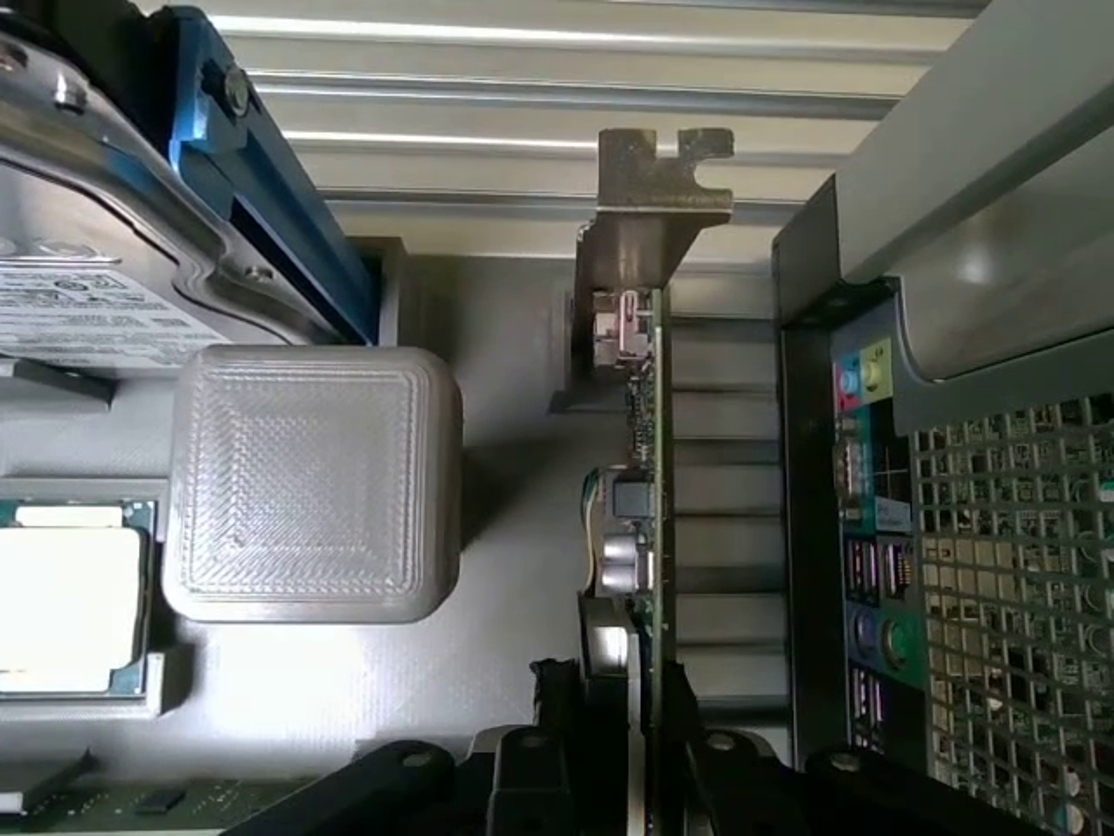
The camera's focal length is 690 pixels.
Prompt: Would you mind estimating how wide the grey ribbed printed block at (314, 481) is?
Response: roughly 0.029 meters

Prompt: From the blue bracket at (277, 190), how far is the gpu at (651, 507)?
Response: roughly 0.084 meters

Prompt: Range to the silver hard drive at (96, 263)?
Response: roughly 0.108 meters

